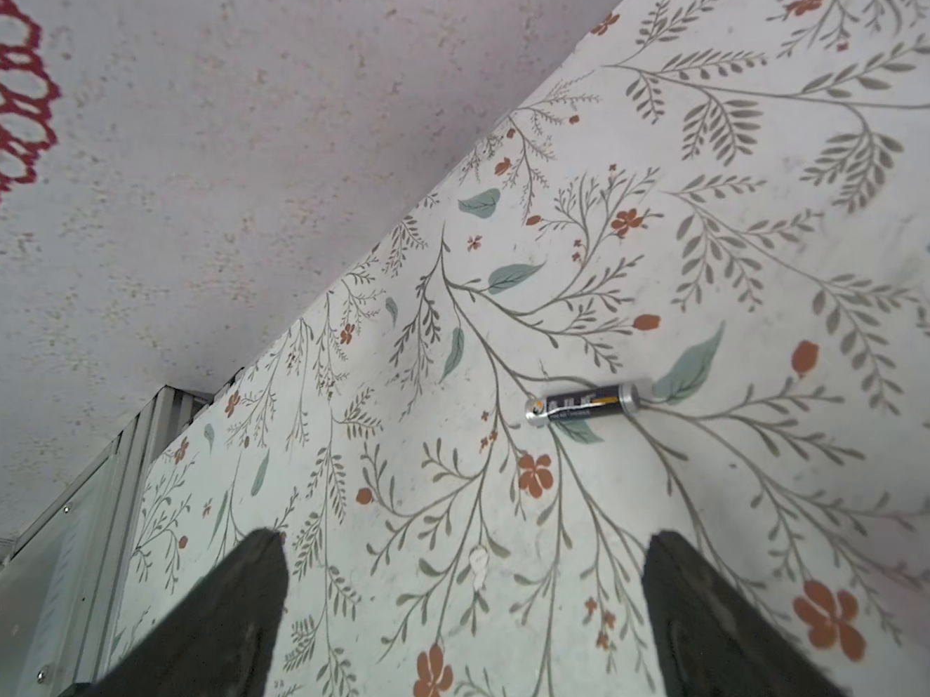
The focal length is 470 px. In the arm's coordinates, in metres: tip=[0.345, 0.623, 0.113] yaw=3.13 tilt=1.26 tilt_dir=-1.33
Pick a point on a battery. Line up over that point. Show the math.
Battery: pixel (599, 401)
Spot straight below the gripper: (617, 610)
Gap right in the image ≈ 0.011 m (as if seen from straight overhead; perspective puts the point's pixel left of the landing spot)
Gap up in the image ≈ 0.057 m
Image right, in the arm's axes = (cos(yaw), sin(yaw)) = (cos(3.13), sin(3.13)) = (-1.000, 0.012)
Image up, in the arm's axes = (-sin(yaw), cos(yaw)) = (-0.012, -1.000)
Move = gap right × image right + gap up × image up = 0.011 × (-1.000, 0.012) + 0.057 × (-0.012, -1.000) = (-0.012, -0.057) m
Goal = tip + move = (0.345, 0.623) + (-0.012, -0.057) = (0.333, 0.566) m
Length of the move = √((-0.012)² + (-0.057)²) = 0.058 m
Already lined up (within 0.02 m)? 0.058 ≥ 0.02, so no
